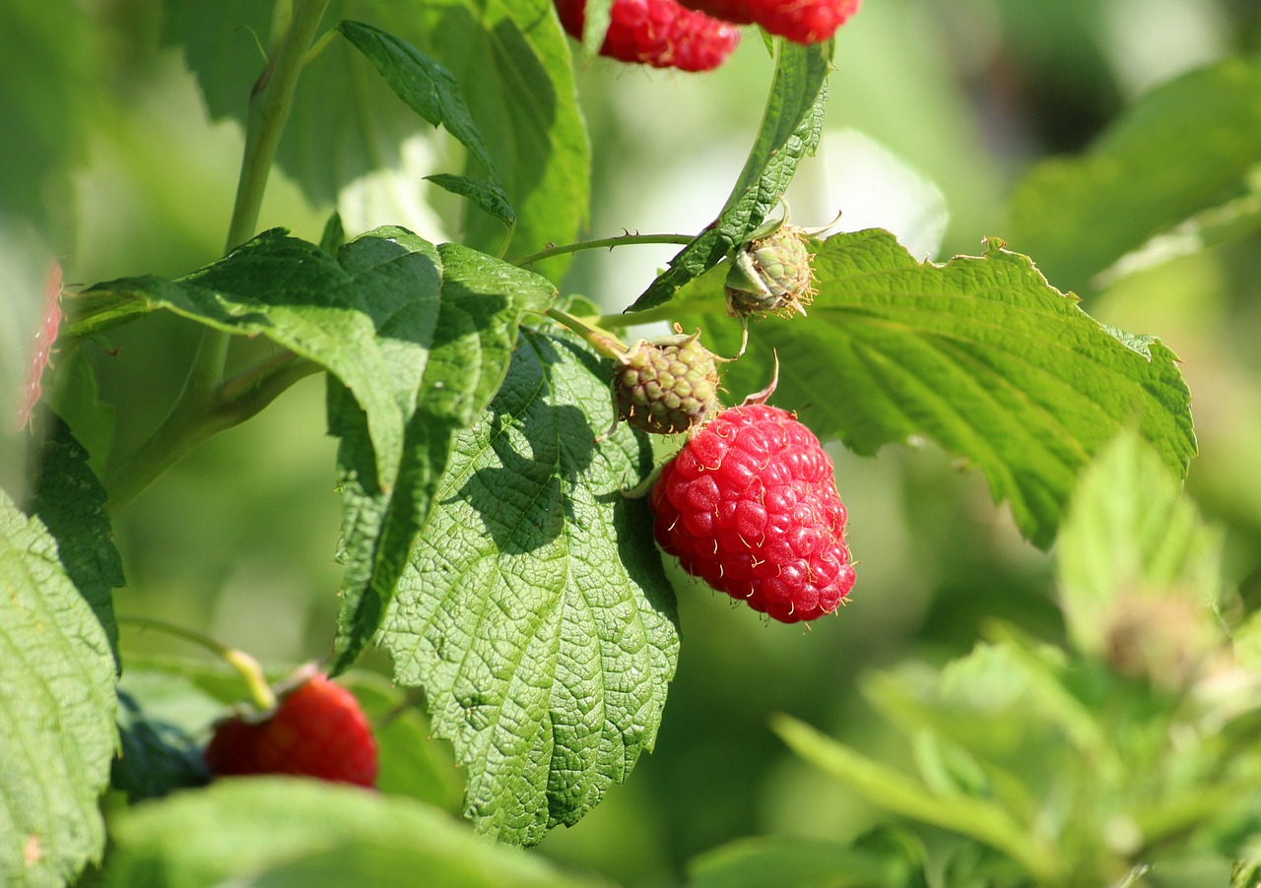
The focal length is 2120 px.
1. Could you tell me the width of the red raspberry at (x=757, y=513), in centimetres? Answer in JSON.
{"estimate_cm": 1.9}
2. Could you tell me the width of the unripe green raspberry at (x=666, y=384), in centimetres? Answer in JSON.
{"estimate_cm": 1.0}
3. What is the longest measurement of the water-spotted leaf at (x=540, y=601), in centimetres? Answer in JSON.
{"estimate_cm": 4.9}
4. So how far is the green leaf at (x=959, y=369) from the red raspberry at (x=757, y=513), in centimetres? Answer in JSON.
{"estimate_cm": 3.0}
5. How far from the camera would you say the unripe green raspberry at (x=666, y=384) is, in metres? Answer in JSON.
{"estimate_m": 0.211}
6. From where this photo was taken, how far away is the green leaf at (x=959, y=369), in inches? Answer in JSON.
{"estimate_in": 9.2}
